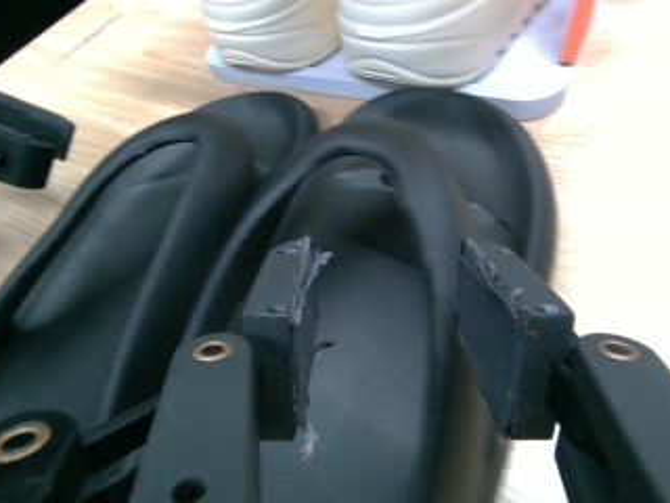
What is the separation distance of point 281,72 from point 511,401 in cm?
26.1

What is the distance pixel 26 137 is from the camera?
0.211 meters

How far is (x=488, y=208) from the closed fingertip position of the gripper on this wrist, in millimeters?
97

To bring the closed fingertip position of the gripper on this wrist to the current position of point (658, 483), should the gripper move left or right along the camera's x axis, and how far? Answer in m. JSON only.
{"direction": "right", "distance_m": 0.020}

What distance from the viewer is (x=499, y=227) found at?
0.601ft

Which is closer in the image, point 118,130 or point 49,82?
point 118,130

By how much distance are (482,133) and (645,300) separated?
0.099m

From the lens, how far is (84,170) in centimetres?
30.1

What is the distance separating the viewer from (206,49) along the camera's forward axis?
35.6 cm

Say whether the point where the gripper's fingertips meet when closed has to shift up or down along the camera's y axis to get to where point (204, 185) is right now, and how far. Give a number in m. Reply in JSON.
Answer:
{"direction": "up", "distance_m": 0.033}

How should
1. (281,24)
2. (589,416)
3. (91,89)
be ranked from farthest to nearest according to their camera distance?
1. (91,89)
2. (281,24)
3. (589,416)

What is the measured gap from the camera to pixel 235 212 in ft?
0.628

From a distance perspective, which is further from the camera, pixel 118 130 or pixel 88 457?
pixel 118 130

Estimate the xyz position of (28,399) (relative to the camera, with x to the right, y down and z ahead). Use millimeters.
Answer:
(-119, 57, 180)

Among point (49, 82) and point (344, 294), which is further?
point (49, 82)

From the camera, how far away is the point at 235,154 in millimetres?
198

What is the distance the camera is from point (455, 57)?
22.1 cm

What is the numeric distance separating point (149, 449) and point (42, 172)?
217mm

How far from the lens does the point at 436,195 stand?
0.458 ft

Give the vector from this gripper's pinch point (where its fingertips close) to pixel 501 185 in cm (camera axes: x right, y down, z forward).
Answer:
(5.9, -3.5, 8.2)

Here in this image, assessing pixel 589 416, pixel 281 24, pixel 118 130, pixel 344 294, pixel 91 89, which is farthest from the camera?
pixel 91 89

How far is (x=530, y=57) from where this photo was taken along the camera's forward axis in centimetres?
23.7

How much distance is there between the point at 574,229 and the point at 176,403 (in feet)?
0.583

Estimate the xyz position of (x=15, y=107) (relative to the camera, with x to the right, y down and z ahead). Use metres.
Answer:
(-0.166, -0.075, 0.241)

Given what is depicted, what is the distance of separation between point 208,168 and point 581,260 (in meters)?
0.156

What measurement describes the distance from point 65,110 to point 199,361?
1.191ft

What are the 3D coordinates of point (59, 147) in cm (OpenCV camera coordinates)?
(-15.2, -5.7, 25.5)
